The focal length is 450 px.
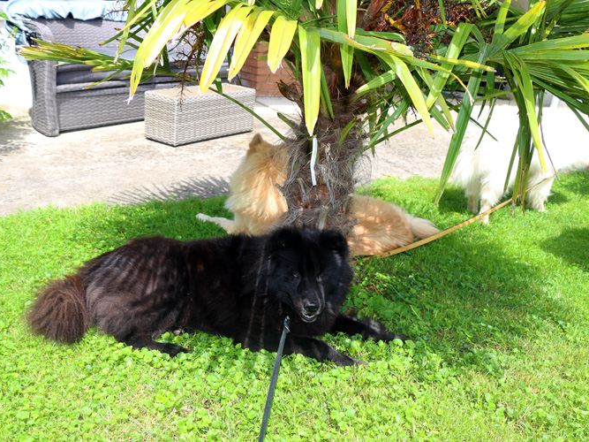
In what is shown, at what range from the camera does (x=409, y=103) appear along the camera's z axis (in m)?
2.26

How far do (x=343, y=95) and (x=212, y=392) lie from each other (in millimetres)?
1824

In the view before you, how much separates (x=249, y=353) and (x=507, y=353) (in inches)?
62.7

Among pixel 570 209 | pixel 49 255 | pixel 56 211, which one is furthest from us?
pixel 570 209

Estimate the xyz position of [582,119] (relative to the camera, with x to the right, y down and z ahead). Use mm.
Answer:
(1435, -504, 2264)

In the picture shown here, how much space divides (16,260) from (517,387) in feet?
11.6

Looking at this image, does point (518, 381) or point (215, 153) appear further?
point (215, 153)

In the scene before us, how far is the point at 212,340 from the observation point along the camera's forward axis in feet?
9.14

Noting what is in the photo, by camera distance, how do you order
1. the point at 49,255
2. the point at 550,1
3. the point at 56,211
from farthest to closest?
the point at 56,211 → the point at 49,255 → the point at 550,1

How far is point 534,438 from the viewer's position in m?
2.16

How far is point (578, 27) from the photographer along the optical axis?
2.53 metres

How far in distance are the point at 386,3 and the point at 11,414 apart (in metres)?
2.76

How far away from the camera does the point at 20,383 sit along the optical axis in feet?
7.41

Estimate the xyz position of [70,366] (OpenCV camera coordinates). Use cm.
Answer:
(-121, 79, 239)

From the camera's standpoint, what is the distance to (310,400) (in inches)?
91.7

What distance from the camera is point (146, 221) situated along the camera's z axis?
4153mm

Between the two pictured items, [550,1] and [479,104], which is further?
[479,104]

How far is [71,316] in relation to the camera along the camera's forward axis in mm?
2507

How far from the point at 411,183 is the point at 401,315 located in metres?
3.02

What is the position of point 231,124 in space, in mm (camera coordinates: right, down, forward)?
(-992, -1528, 7045)

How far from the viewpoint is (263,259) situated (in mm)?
2659

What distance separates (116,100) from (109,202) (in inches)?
111

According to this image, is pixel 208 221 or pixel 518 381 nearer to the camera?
pixel 518 381
